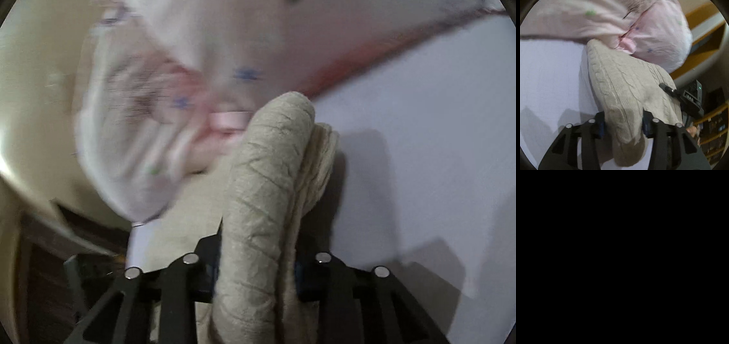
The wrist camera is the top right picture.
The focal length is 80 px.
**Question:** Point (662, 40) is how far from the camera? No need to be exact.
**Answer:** 236 millimetres

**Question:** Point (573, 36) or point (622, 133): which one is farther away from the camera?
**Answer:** Point (573, 36)

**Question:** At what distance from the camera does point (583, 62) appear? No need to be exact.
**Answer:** 137 millimetres

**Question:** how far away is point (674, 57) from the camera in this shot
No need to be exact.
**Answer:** 330 millimetres

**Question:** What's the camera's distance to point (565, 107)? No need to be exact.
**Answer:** 86 millimetres

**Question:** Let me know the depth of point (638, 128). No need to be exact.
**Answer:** 87 millimetres

